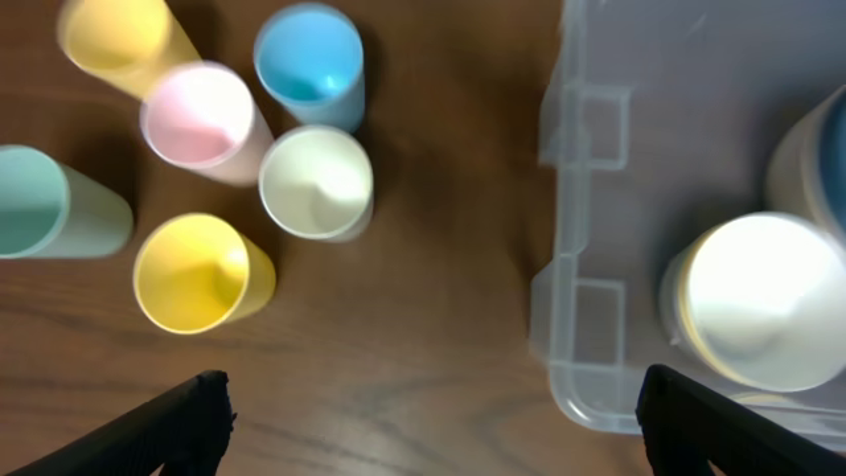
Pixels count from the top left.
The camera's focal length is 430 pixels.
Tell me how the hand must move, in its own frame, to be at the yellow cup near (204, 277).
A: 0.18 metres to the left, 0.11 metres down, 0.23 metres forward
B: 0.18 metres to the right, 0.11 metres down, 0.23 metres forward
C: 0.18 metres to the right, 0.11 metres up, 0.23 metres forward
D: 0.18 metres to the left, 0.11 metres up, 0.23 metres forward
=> A: 0.18 metres to the left, 0.11 metres down, 0.23 metres forward
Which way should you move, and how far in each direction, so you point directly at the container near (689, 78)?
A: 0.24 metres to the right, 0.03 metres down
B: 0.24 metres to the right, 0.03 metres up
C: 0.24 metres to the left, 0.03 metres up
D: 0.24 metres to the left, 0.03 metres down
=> B: 0.24 metres to the right, 0.03 metres up
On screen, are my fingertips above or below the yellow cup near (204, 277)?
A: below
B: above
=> A: below
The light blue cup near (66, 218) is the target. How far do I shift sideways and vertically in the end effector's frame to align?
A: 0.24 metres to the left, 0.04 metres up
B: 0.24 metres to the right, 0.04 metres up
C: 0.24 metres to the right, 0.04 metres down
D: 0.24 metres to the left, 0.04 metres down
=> D: 0.24 metres to the left, 0.04 metres down
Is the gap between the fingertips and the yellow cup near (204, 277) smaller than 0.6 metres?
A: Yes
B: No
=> A: Yes
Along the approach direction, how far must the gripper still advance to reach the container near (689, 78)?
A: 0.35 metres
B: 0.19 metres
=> A: 0.35 metres
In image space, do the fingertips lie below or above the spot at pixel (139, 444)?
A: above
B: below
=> A: above
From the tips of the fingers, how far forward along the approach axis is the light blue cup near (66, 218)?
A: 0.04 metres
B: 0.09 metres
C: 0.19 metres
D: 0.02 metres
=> C: 0.19 metres
